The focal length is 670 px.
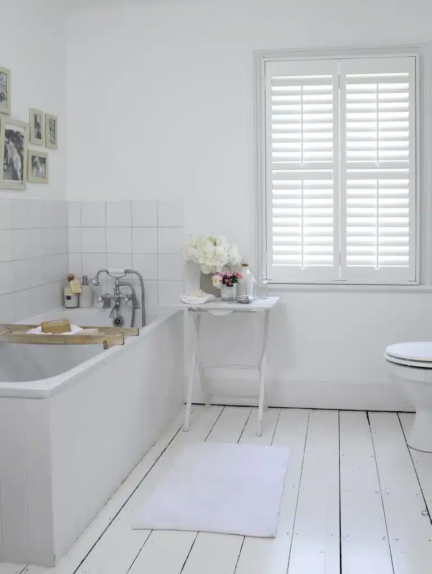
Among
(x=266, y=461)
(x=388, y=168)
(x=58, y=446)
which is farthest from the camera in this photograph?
(x=388, y=168)

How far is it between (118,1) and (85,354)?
2.15 metres

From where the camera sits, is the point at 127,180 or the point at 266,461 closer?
the point at 266,461

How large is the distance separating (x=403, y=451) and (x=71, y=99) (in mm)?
2807

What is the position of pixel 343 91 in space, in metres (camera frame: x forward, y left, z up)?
(3.85, -0.74, 1.13)

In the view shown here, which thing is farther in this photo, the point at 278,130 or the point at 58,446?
the point at 278,130

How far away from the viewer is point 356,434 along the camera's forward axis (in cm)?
356

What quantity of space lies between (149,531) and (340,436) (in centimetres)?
139

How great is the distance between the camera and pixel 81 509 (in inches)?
97.2

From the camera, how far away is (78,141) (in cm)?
414

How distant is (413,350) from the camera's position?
129 inches

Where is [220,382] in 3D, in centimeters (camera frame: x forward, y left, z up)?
(412, -3, -59)

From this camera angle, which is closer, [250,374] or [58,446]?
[58,446]

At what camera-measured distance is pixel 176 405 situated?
4.04m

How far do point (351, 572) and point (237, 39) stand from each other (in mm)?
2984

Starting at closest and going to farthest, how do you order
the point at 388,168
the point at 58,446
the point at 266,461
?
the point at 58,446
the point at 266,461
the point at 388,168

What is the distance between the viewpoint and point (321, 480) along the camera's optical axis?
296cm

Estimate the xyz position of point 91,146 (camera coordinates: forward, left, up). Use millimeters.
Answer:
(4133, 771, 869)

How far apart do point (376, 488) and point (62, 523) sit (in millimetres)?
1333

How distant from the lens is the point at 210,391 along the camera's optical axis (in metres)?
4.13

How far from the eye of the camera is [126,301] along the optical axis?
13.3ft

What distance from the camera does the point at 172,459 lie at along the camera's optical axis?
10.5 feet

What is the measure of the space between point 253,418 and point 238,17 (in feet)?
7.73
